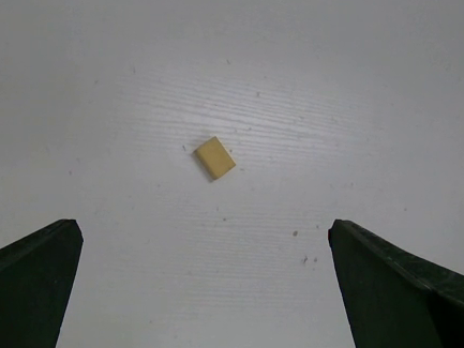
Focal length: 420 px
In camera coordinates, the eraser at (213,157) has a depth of 37 centimeters.
